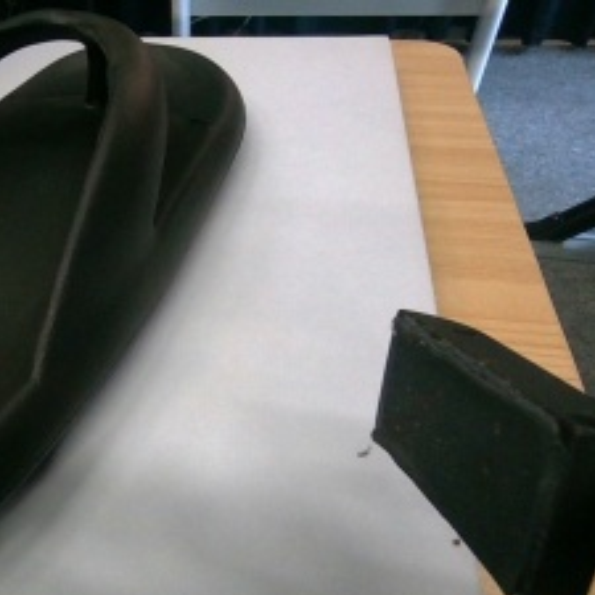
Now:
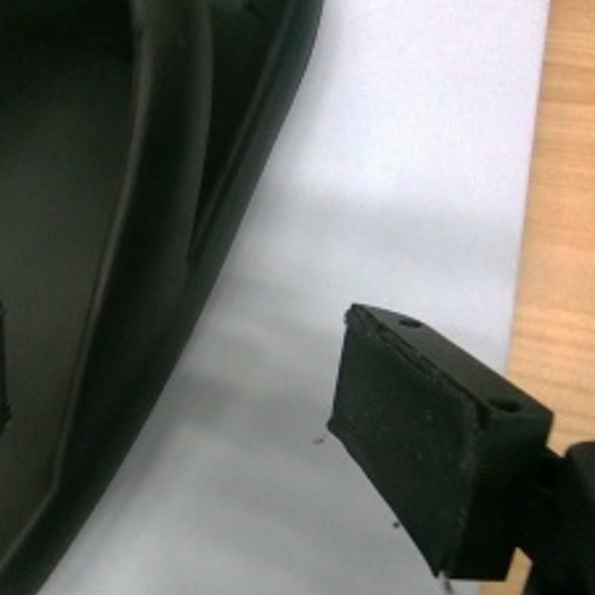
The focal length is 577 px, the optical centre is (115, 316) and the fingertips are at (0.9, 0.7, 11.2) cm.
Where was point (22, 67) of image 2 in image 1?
[15, 154]
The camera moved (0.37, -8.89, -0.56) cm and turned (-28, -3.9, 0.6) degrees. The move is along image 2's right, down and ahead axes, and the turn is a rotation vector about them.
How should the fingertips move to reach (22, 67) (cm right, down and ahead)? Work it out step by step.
Match in image 1: (15, 154)
Lens distortion: small
Corrected for the turn = (15, 154) rotated by (28, 3.9, -0.6) degrees = (26, -229)
Parallax in y = -229 - 67 = -296 px
Pixels from centre = -229 - 316 = -545 px
Depth = (focal length * move down - pixels from centre * move ahead) / parallax = (577 * (-8.89) - (-545) * (-0.56)) / (-296) = (-5129.53 - 305.2) / (-296) = -5434.73 / (-296) = 18.4 cm
Right of the camera = (x - centre x) * depth / focal length = (22 - 115) * 18.4 / 577 = -3.0 cm
Down from the camera = (y - centre y) * depth / focal length = (67 - 316) * 18.4 / 577 = -7.9 cm
From the fingertips = (right, down, depth) - fingertips = (-3.0, -7.9, 18.4) - (0.9, 0.7, 11.2) = (-3.9, -8.6, 7.2) cm
Would closing now pinch that exact spot? no
